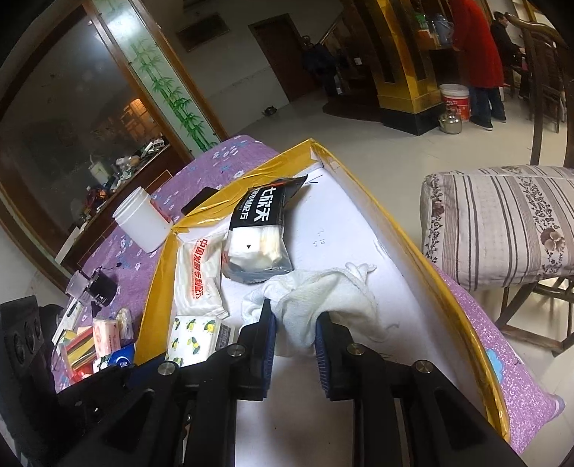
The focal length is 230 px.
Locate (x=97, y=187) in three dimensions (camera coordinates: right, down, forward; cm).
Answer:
(-124.8, -32.5, 110.8)

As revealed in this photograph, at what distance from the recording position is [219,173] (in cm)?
48.0

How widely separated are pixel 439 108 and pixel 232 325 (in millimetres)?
2327

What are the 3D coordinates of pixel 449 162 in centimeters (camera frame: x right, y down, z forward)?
(113.4, -51.7, 126.3)

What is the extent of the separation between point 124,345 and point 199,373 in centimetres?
25.8

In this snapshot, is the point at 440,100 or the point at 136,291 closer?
the point at 136,291

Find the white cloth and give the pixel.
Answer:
[332, 288]

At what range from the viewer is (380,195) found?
133.8 cm

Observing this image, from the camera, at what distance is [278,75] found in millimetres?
3935

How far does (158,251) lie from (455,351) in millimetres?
441

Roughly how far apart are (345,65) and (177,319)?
11.470ft

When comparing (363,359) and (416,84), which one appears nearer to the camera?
(363,359)

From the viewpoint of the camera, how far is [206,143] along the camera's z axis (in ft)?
4.377

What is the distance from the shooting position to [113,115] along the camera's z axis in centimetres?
96.2

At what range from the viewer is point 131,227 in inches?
13.80

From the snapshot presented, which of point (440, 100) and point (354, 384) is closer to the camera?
point (354, 384)

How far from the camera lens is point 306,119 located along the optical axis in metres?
3.003

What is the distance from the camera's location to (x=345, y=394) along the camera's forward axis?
0.061m
